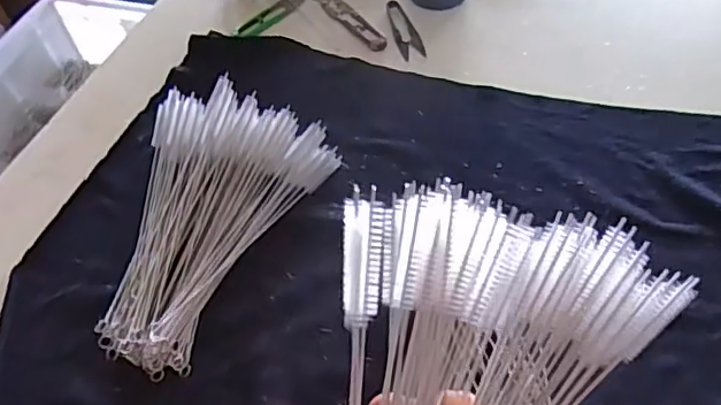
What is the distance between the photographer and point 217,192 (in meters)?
0.569

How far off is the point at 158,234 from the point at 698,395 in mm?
436

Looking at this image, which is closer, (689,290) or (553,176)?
(689,290)

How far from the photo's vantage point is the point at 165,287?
52.2 centimetres

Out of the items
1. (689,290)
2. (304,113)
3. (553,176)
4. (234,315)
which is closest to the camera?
(689,290)

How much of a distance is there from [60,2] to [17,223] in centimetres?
73.9

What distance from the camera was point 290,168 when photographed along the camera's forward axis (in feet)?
1.931

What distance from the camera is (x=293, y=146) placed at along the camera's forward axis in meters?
0.597

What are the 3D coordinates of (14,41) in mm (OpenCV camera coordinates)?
(-590, -274, 1118)

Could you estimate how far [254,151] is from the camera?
584 mm

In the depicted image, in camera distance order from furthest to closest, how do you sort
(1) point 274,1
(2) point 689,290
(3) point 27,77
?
(3) point 27,77, (1) point 274,1, (2) point 689,290

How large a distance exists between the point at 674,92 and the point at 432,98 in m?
0.246

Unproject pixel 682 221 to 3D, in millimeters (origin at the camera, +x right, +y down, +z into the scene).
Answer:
(272, 16, 541)

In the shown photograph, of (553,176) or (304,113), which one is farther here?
(304,113)

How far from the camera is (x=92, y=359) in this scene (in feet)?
1.651

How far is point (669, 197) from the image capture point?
562mm

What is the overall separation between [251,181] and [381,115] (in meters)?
0.157

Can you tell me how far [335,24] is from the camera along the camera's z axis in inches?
29.29

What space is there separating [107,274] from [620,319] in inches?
16.38

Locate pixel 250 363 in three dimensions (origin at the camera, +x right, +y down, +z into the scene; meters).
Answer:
(-0.084, 0.123, 0.500)

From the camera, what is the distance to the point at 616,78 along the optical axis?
0.663 metres

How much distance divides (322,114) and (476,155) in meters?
0.159

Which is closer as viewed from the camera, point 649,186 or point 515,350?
point 515,350
